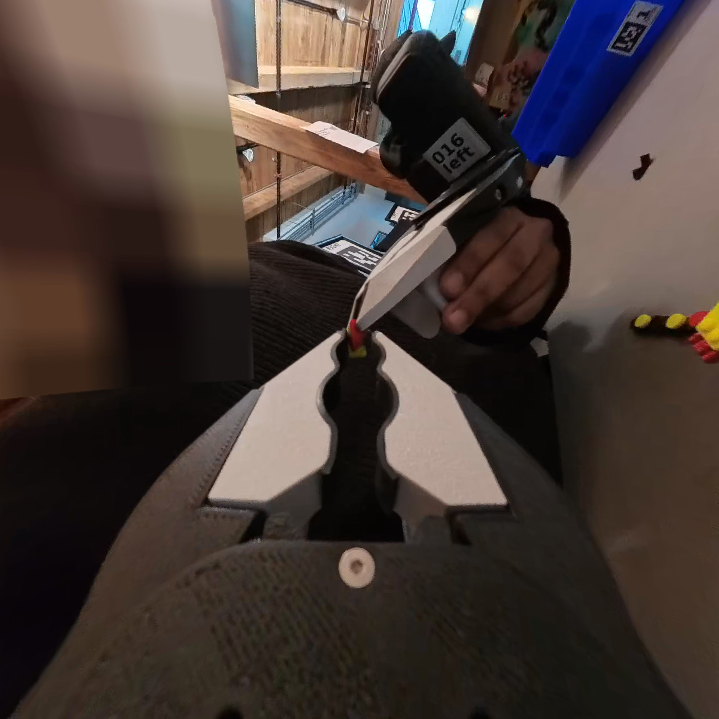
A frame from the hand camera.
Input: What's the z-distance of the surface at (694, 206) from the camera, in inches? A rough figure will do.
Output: From the viewpoint of this photo, the surface at (694, 206) is 7 in away.
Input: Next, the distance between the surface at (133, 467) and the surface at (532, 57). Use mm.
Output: A straight line from the surface at (133, 467) to the surface at (532, 57) would be 709 mm long.
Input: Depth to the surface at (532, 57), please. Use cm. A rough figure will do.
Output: The surface at (532, 57) lies at roughly 45 cm from the camera.
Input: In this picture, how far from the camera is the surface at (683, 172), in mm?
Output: The surface at (683, 172) is at a depth of 208 mm.
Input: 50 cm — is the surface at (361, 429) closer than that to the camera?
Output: yep
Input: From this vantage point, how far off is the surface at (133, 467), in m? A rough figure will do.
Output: From the viewpoint of this photo, the surface at (133, 467) is 0.21 m away.
